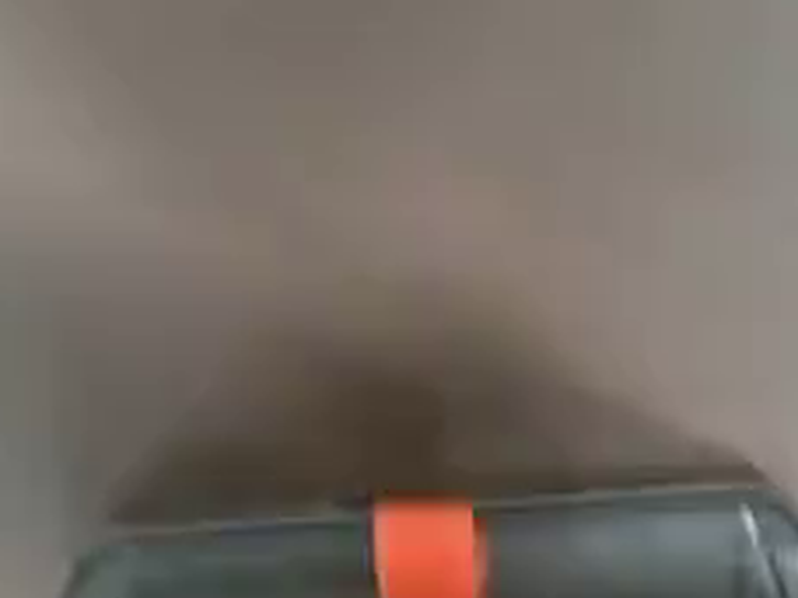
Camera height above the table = 6.9 inches
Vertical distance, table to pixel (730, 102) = 0.0 inches
